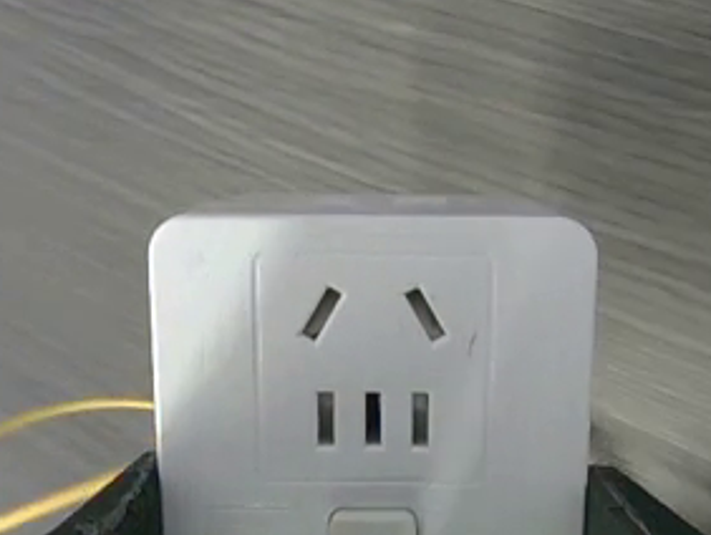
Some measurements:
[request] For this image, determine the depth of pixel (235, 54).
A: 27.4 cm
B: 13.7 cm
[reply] A
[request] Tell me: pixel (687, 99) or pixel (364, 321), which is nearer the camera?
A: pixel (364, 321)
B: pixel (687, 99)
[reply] A
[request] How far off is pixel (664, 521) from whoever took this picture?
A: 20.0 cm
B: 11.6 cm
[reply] B
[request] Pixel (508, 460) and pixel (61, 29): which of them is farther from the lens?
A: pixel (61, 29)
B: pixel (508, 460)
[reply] A
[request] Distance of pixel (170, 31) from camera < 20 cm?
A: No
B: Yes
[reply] A
